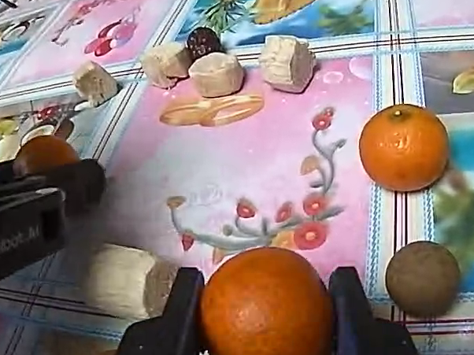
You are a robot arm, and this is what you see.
1. What's the minimum gripper opening that fits around the brighter orange at pixel column 406, row 137?
[A] 1.2 inches [B] 2.5 inches
A
2. depth of the brighter orange at pixel column 406, row 137
[A] 2.8 inches [B] 1.3 inches [C] 0.6 inches [D] 6.0 inches
D
